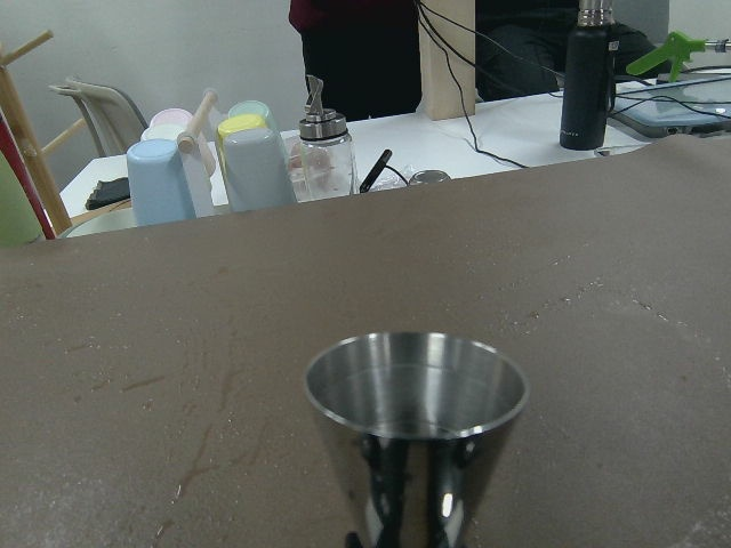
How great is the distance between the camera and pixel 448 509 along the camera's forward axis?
17.2 centimetres

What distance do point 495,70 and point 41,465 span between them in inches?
51.39

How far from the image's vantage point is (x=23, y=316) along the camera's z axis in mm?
395

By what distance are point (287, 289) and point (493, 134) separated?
2.420 ft

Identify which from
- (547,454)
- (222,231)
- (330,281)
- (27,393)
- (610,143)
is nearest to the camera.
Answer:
(547,454)

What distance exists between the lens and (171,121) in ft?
2.107

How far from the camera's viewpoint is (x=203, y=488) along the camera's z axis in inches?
9.66

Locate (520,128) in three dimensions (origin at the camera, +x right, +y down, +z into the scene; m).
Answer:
(0.294, -0.284, 1.015)

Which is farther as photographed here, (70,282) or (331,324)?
(70,282)

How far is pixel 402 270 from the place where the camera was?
398mm

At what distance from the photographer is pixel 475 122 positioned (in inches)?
42.31

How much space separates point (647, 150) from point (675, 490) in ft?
1.411

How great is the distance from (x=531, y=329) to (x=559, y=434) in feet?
0.273

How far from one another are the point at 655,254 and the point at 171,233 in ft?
1.337

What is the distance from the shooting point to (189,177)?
535 mm

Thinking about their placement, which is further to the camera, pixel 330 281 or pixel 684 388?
pixel 330 281

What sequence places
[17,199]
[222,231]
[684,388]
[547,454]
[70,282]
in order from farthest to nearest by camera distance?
[17,199] → [222,231] → [70,282] → [684,388] → [547,454]

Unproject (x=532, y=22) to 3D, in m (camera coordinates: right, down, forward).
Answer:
(0.441, -0.675, 1.403)

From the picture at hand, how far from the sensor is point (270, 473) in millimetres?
249

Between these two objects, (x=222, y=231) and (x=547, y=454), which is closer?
(x=547, y=454)

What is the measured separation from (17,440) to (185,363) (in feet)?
0.308

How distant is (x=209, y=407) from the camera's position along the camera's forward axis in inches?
11.47

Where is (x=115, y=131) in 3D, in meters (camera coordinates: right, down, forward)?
(-0.613, -0.356, 1.300)
